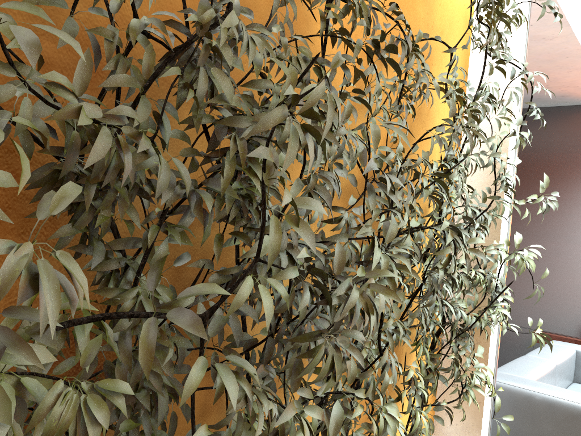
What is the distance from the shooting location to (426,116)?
2.38 m

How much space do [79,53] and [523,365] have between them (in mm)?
3486

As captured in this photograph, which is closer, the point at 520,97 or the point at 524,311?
the point at 520,97

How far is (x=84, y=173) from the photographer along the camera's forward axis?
918mm

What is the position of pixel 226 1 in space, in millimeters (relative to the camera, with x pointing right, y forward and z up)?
(-121, 956, 411)

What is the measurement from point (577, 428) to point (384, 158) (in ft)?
6.72

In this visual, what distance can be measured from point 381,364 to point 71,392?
3.05ft

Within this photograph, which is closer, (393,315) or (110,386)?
(110,386)

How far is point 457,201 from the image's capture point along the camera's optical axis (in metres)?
2.43

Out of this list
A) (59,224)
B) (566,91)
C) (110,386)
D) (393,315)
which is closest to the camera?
(110,386)

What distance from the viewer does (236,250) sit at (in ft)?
4.40

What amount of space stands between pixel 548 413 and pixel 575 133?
3511 mm

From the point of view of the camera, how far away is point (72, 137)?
730 mm

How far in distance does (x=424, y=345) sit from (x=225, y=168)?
4.71 feet

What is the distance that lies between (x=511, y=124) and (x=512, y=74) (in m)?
0.34

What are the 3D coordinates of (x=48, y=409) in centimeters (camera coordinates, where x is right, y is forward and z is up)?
(-31, 64, -24)

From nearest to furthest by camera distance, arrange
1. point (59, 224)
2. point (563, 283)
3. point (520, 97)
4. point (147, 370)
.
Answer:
point (147, 370), point (59, 224), point (520, 97), point (563, 283)

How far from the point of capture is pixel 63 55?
104cm

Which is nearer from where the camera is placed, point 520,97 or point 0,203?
point 0,203

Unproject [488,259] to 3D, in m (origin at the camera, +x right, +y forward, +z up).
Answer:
(0.92, 2.35, -0.19)

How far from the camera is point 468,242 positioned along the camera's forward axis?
1556 mm

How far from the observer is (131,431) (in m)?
1.02

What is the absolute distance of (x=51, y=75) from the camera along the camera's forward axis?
2.23 ft
